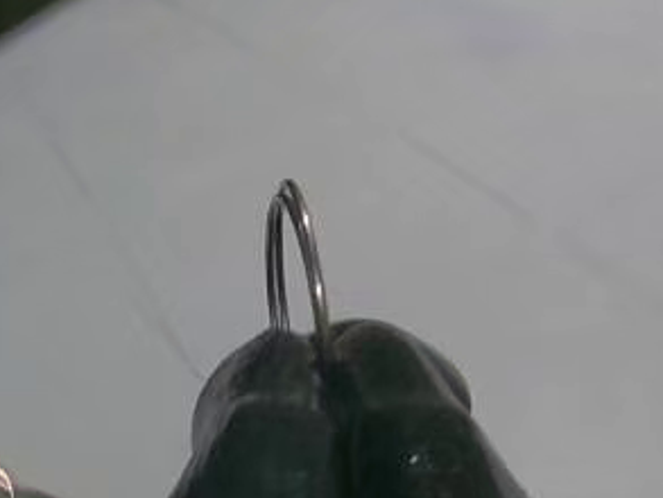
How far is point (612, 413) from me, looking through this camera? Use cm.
Its depth is about 19.1 cm.
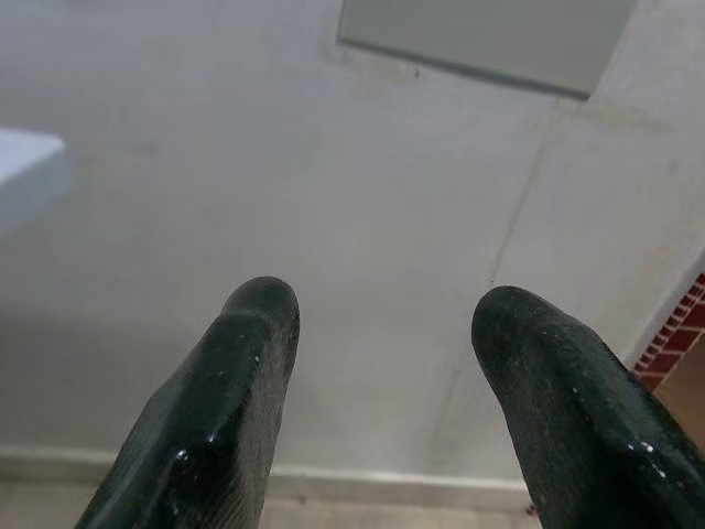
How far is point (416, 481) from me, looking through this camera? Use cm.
Its depth is about 87.9 cm.
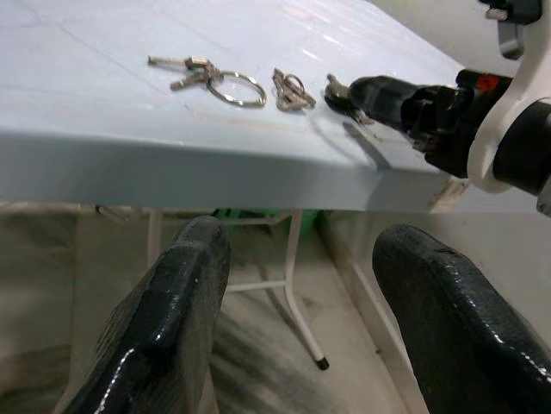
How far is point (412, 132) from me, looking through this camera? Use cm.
Its depth is about 22.5 cm.
